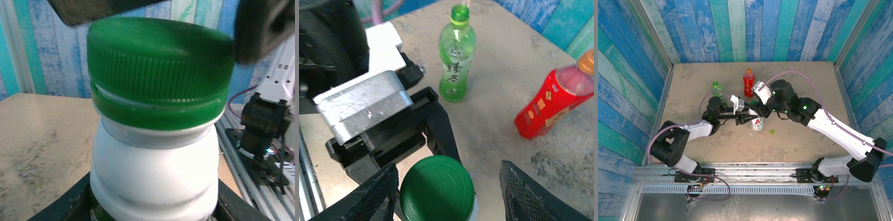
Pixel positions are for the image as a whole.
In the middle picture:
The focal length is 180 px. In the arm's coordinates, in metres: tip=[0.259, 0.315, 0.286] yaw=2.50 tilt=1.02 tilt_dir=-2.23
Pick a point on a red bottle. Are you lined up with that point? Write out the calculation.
Red bottle: at (550, 103)
Spot straight below the gripper: (449, 171)
Gap right in the image ≈ 0.165 m
Gap up in the image ≈ 0.133 m
Image right, in the arm's axes = (cos(yaw), sin(yaw)) = (cos(2.50), sin(2.50)) = (-0.801, 0.598)
Image up, in the arm's axes = (-sin(yaw), cos(yaw)) = (-0.598, -0.801)
Move = gap right * image right + gap up * image up = 0.165 * (-0.801, 0.598) + 0.133 * (-0.598, -0.801) = (-0.212, -0.008) m
New position = tip + move = (0.259, 0.315) + (-0.212, -0.008) = (0.047, 0.307) m
Length of the move = sqrt((-0.212)^2 + (-0.008)^2) = 0.212 m
Lined up (within 0.02 m)? 0.212 >= 0.02, so no
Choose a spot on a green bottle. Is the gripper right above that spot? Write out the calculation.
Green bottle: at (456, 64)
Spot straight below the gripper: (449, 171)
Gap right in the image ≈ 0.017 m
Gap up in the image ≈ 0.215 m
Image right, in the arm's axes = (cos(yaw), sin(yaw)) = (cos(2.50), sin(2.50)) = (-0.801, 0.598)
Image up, in the arm's axes = (-sin(yaw), cos(yaw)) = (-0.598, -0.801)
Move = gap right * image right + gap up * image up = 0.017 * (-0.801, 0.598) + 0.215 * (-0.598, -0.801) = (-0.142, -0.162) m
New position = tip + move = (0.259, 0.315) + (-0.142, -0.162) = (0.117, 0.153) m
Length of the move = sqrt((-0.142)^2 + (-0.162)^2) = 0.215 m
Lined up (within 0.02 m)? 0.215 >= 0.02, so no
